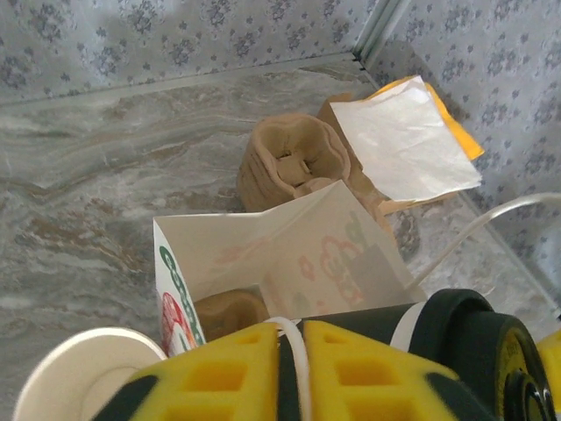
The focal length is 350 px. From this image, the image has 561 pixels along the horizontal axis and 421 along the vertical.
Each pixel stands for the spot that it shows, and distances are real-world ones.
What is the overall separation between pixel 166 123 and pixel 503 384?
0.519 metres

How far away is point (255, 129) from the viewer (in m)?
0.383

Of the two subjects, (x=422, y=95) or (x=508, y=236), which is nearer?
(x=422, y=95)

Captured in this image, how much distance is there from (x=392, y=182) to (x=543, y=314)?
1.089ft

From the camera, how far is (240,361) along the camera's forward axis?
0.070 m

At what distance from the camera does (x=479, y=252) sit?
0.577 meters

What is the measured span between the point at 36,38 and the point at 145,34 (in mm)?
136

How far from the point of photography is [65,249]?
0.393m

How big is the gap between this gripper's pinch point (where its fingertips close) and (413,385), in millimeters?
40

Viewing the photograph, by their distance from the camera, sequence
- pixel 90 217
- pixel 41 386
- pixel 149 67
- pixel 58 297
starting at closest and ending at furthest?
1. pixel 41 386
2. pixel 58 297
3. pixel 90 217
4. pixel 149 67

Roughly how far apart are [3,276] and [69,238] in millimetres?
72

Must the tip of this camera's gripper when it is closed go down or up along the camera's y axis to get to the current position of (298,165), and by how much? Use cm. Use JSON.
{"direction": "up", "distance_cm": 9.2}

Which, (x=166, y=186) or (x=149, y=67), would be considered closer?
(x=166, y=186)

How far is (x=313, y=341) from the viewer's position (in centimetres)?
7.6

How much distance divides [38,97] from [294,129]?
383mm

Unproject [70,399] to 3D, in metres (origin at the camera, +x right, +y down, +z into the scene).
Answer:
(-0.158, 0.139, 0.251)

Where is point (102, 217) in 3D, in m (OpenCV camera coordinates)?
(-0.225, 0.007, 0.424)

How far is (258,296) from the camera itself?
1.214 feet

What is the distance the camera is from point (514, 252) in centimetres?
67.1

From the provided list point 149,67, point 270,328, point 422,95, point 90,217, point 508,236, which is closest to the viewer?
point 270,328

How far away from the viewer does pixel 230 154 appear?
52.5 cm

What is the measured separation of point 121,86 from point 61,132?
13.1 centimetres

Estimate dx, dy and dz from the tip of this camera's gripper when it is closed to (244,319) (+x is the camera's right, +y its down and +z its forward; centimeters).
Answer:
(-4.5, 8.1, 27.3)

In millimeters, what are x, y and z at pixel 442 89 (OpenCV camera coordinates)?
(317, -244, 688)

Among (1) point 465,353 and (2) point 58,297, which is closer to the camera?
(1) point 465,353

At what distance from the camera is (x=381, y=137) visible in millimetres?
580

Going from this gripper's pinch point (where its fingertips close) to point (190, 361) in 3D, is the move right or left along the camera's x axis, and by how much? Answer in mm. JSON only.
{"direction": "left", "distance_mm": 20}
